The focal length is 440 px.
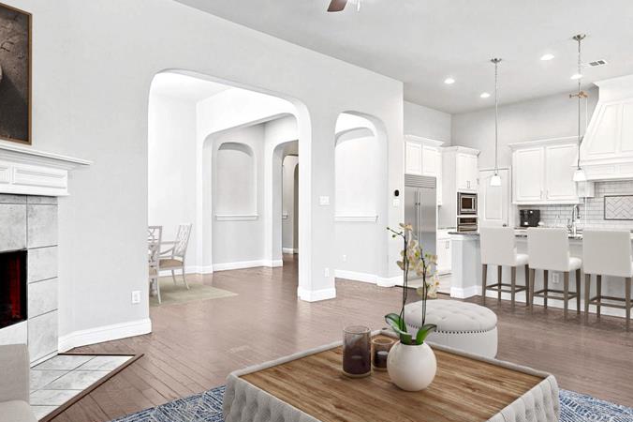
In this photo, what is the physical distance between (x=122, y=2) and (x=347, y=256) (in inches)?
200

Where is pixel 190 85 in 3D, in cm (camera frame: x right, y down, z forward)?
(-208, -208, 738)

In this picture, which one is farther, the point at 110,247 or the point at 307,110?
the point at 307,110

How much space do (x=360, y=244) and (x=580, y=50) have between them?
4199 mm

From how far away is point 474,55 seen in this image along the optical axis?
5.80 metres

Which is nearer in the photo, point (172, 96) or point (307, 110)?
point (307, 110)

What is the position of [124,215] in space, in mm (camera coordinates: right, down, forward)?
(-1765, 40, 4111)

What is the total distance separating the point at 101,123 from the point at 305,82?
2.59 meters

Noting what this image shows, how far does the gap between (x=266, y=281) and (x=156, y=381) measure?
4.17 metres

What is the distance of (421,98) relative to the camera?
804 centimetres

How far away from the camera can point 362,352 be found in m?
2.04

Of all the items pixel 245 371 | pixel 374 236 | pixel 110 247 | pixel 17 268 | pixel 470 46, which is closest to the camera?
pixel 245 371

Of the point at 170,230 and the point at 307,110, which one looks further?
the point at 170,230

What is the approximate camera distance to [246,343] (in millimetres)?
3860

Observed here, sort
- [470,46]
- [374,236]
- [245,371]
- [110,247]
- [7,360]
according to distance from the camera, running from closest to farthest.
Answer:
[7,360]
[245,371]
[110,247]
[470,46]
[374,236]

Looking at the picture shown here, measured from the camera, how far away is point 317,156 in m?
5.77

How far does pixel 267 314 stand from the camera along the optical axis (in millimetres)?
4933

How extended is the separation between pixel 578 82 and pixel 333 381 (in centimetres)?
706

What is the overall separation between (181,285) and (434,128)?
5696mm

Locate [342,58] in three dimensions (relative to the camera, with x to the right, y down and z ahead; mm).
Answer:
(365, -2090, 5996)

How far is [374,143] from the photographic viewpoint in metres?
7.38

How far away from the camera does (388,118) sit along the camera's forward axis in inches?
267

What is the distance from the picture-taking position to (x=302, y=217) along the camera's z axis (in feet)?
19.1
